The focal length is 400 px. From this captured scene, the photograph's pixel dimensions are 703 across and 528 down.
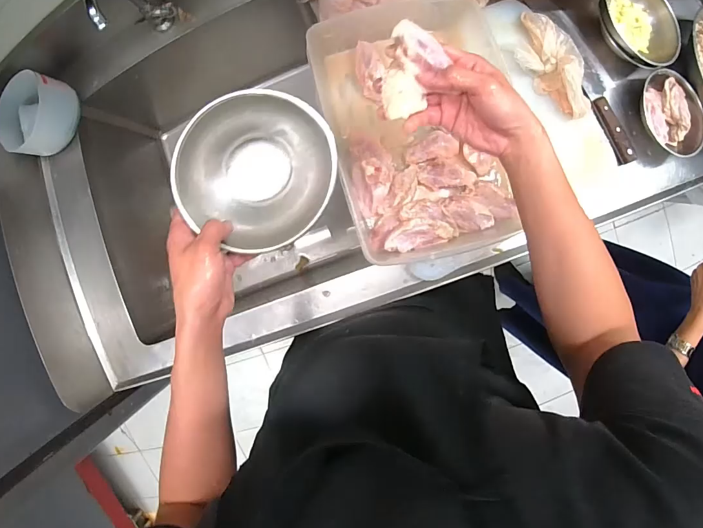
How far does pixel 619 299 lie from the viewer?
0.33 metres

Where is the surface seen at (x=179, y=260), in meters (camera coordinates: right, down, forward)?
(-0.170, -0.004, 0.367)

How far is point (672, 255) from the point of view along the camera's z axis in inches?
50.49

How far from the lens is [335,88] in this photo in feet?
1.78

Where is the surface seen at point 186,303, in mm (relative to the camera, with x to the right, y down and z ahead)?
(-161, 37, 362)

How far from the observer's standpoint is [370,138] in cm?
53.4

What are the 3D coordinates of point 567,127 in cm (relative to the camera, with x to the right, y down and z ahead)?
(34.5, -22.1, 54.3)

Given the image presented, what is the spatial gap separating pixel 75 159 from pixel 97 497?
1.88 meters

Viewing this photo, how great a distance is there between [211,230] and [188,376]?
0.15 metres

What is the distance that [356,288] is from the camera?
0.62 meters

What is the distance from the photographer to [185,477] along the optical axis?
352 millimetres

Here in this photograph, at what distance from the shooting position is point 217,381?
1.285 ft

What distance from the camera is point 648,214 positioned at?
1339 mm

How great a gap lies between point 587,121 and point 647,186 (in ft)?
0.56

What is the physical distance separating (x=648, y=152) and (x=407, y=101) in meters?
0.50

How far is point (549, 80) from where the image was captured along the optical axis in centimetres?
51.4
